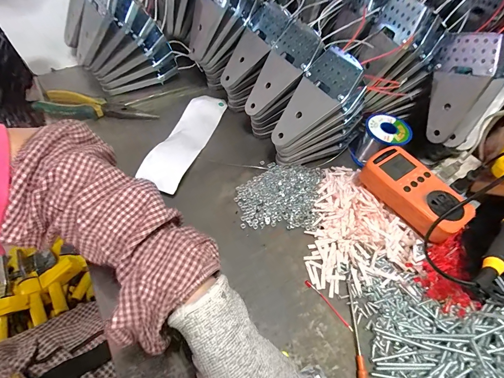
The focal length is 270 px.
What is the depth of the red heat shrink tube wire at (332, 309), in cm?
31.9
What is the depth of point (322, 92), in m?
0.361
